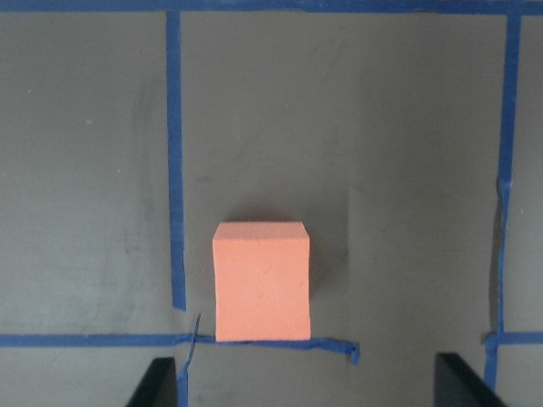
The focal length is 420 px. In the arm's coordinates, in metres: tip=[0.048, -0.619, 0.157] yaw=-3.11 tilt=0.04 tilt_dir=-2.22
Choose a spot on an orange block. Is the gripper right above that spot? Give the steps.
Orange block: at (262, 256)
Where the gripper would land: (288, 298)
Error right in the image: about -0.015 m
Error up in the image: about 0.025 m
Image right, in the arm's axes = (cos(yaw), sin(yaw)) = (cos(-3.11), sin(-3.11)) = (-1.000, -0.032)
Image up, in the arm's axes = (-sin(yaw), cos(yaw)) = (0.032, -1.000)
Move = error right * image right + error up * image up = -0.015 * (-1.000, -0.032) + 0.025 * (0.032, -1.000) = (0.016, -0.025) m
Target = tip + move = (0.048, -0.619) + (0.016, -0.025) = (0.064, -0.644) m
Distance to move = sqrt(0.016^2 + (-0.025)^2) = 0.030 m
Lined up (within 0.02 m)? 0.030 >= 0.02, so no
